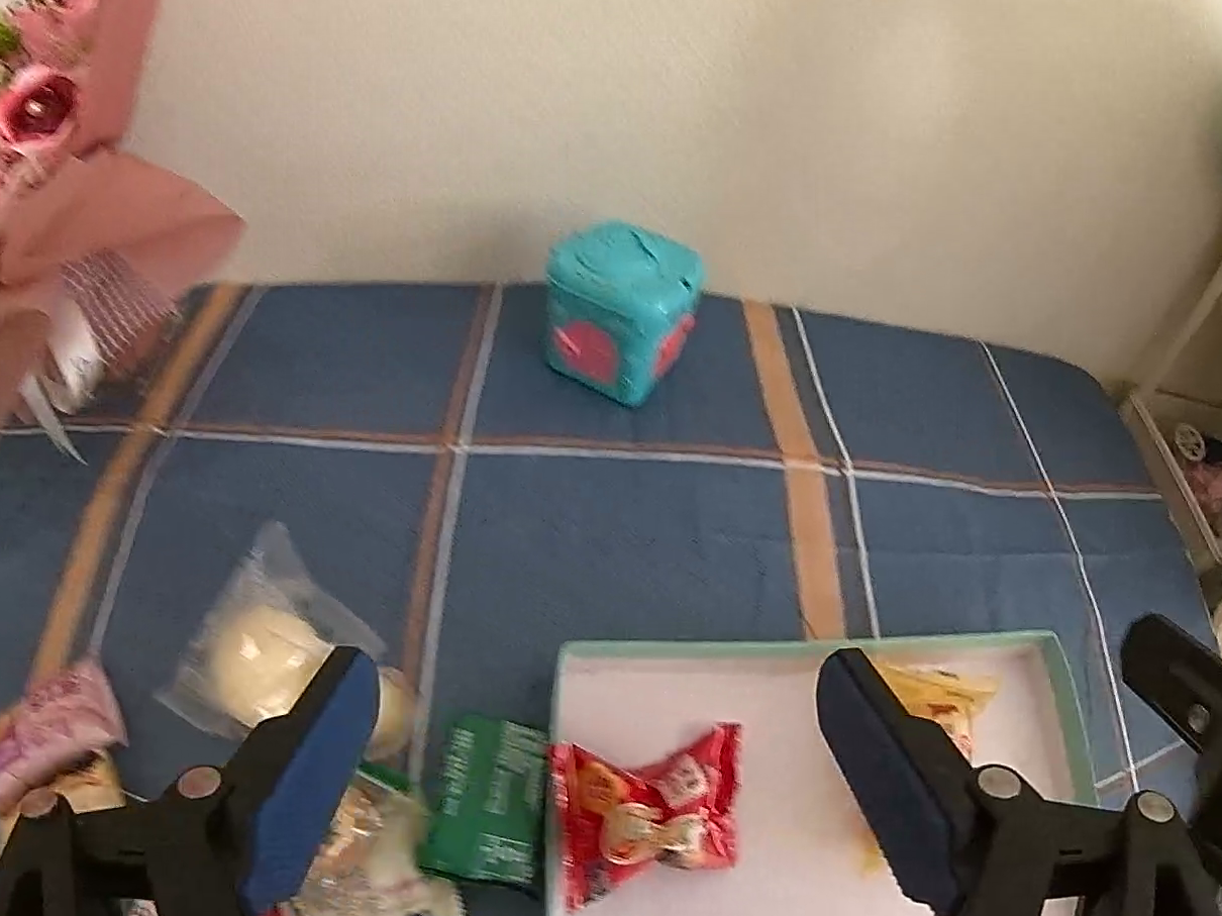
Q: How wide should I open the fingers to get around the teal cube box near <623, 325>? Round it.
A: Around 4 in across.
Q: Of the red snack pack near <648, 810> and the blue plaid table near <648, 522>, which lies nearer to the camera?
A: That would be the red snack pack.
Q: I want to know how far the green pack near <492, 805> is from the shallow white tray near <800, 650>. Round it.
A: 7 in
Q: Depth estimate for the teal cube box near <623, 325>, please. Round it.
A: Looks like 14 in.
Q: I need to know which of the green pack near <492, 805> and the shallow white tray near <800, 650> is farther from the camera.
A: The shallow white tray, by depth.
